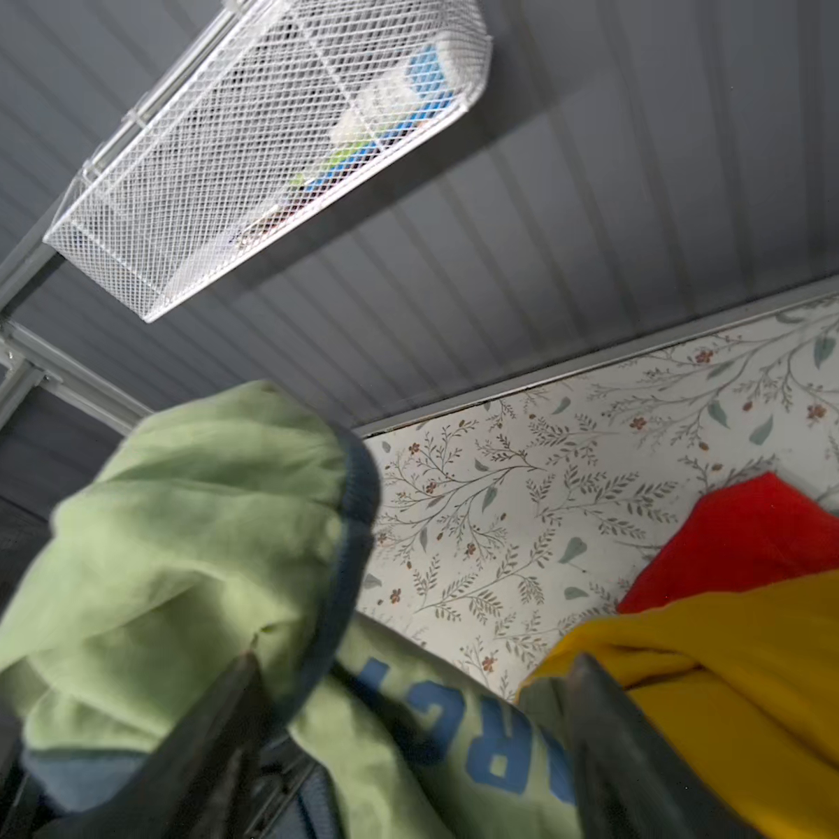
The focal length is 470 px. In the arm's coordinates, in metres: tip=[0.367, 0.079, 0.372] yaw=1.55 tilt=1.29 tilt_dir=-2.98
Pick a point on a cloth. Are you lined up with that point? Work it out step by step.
Cloth: at (758, 534)
Going straight down, the gripper lands at: (705, 827)
Offset right in the picture ≈ 0.107 m
Offset up in the picture ≈ 0.157 m
Picture right, in the arm's axes = (cos(yaw), sin(yaw)) = (cos(1.55), sin(1.55)) = (0.021, 1.000)
Picture up, in the arm's axes = (-sin(yaw), cos(yaw)) = (-1.000, 0.021)
Move = offset right · picture right + offset up · picture up = 0.107 · (0.021, 1.000) + 0.157 · (-1.000, 0.021) = (-0.155, 0.110) m
Goal = tip + move = (0.367, 0.079) + (-0.155, 0.110) = (0.212, 0.189) m
Length of the move = √((-0.155)² + 0.110²) = 0.190 m
Lined up (within 0.02 m)? 0.190 ≥ 0.02, so no
